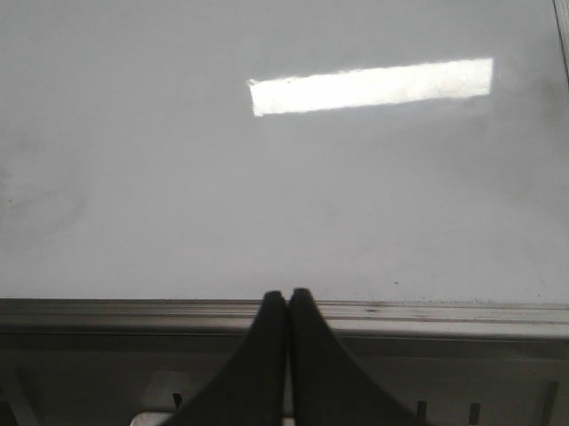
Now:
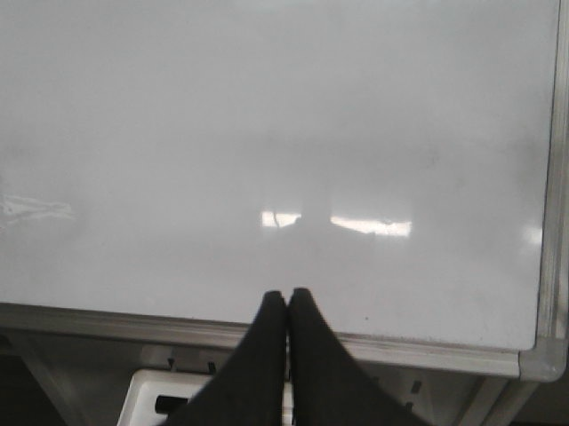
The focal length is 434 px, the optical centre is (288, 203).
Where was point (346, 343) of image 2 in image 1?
[373, 314]
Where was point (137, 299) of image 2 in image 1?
[135, 283]
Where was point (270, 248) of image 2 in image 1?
[280, 215]
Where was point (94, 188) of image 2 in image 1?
[96, 170]
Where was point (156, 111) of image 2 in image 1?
[159, 92]
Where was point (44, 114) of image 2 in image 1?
[52, 105]
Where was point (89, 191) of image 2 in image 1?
[90, 173]
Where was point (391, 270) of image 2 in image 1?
[417, 227]
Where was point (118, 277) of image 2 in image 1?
[115, 260]
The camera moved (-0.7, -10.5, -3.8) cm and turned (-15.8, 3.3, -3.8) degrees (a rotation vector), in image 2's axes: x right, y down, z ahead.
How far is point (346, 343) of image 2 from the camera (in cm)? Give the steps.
Match in image 1: (373, 314)
Lens distortion: small
Corrected for the turn = (373, 314) rotated by (15.8, -3.3, 3.8) degrees = (342, 196)
Shift in y = 196 - 343 = -147 px
Pixels from centre = 196 - 203 = -7 px
Depth = (focal length * move down - pixels from centre * move ahead) / shift = (434 * (-10.5) - (-7) * (-3.8)) / (-147) = (-4557 - 26.6) / (-147) = -4583.6 / (-147) = 31.2 cm
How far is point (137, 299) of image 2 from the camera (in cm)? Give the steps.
Match in image 1: (135, 283)
Lens distortion: small
Corrected for the turn = (135, 283) rotated by (15.8, -3.3, 3.8) degrees = (107, 152)
Shift in y = 152 - 299 = -147 px
Pixels from centre = 152 - 203 = -51 px
Depth = (focal length * move down - pixels from centre * move ahead) / shift = (434 * (-10.5) - (-51) * (-3.8)) / (-147) = (-4557 - 193.8) / (-147) = -4750.8 / (-147) = 32.3 cm
